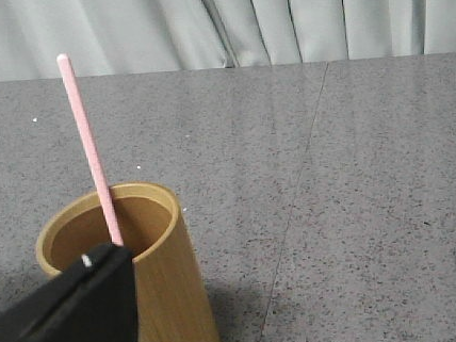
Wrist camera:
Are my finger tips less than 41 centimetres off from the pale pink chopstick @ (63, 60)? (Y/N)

Y

